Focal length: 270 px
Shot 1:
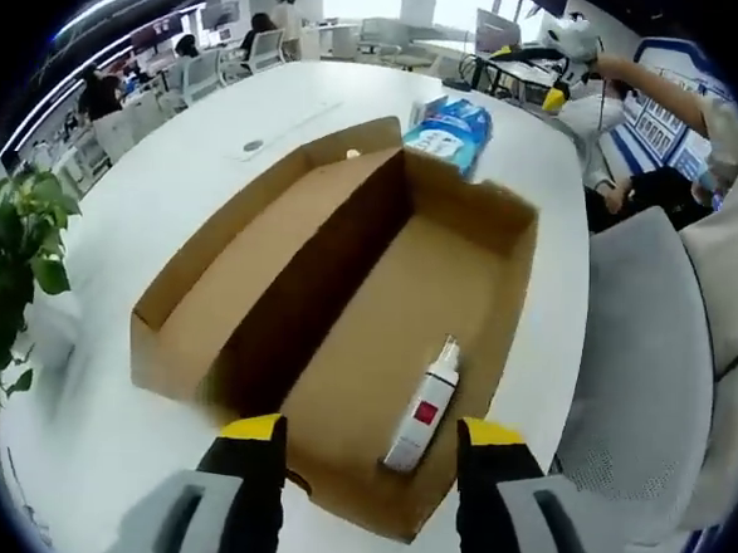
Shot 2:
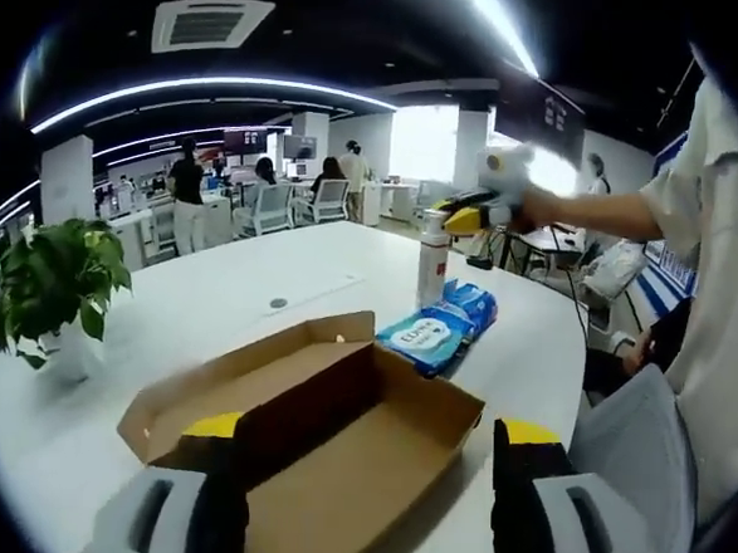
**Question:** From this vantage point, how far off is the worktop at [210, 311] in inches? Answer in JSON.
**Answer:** {"estimate_in": 19.9}

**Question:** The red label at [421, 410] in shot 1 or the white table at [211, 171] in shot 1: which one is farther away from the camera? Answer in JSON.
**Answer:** {"estimate": "white table"}

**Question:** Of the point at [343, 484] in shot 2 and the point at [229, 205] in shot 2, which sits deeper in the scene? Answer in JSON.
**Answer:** {"estimate": "point at [229, 205] in shot 2"}

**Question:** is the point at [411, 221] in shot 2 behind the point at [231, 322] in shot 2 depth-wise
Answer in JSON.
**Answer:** {"estimate": true}

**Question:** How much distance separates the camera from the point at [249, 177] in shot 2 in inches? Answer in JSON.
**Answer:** {"estimate_in": 102.2}

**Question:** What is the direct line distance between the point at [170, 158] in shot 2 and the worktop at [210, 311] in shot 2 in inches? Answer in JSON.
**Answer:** {"estimate_in": 246.5}

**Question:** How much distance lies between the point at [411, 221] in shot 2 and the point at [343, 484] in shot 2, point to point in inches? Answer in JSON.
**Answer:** {"estimate_in": 181.0}

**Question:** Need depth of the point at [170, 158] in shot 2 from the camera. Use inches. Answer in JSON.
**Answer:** {"estimate_in": 169.1}

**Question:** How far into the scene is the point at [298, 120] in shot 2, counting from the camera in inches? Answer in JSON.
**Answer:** {"estimate_in": 202.8}

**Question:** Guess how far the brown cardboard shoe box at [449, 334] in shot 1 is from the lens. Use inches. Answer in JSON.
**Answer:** {"estimate_in": 9.3}

